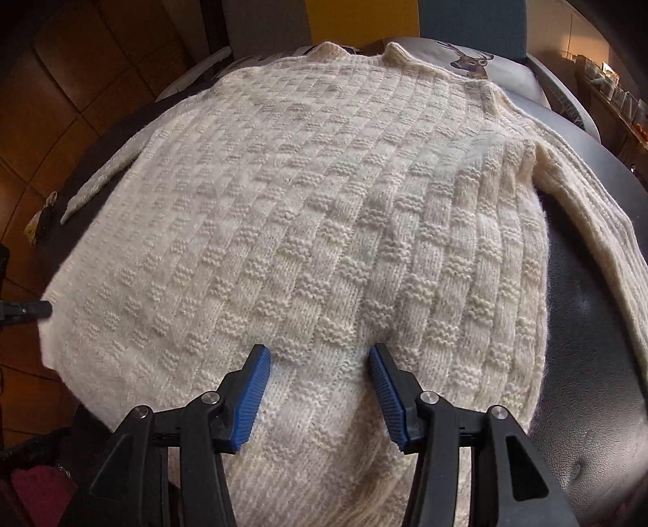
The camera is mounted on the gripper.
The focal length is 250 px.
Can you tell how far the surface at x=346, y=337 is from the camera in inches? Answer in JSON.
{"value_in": 4.9}
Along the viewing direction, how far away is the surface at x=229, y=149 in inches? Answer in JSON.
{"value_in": 7.9}
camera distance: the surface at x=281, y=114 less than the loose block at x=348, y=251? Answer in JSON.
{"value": null}
